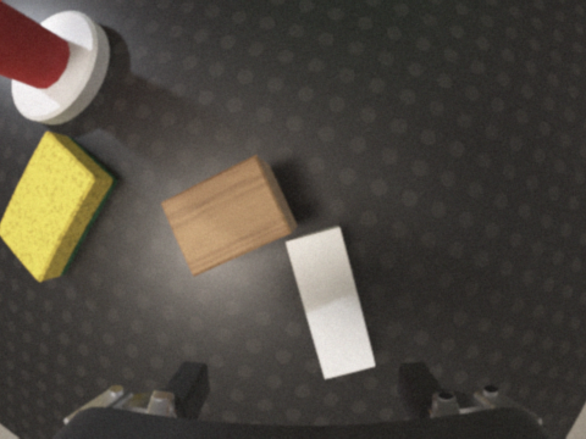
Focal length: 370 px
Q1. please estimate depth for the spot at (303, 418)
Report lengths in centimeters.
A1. About 23.4 cm.

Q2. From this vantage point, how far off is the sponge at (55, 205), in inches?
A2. About 8.2 in.

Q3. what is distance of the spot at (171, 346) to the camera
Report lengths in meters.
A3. About 0.238 m.

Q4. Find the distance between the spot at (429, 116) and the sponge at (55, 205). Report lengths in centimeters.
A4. About 25.1 cm.

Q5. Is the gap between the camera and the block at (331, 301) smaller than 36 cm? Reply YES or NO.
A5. YES.

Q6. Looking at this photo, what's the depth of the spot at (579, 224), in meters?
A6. About 0.214 m.

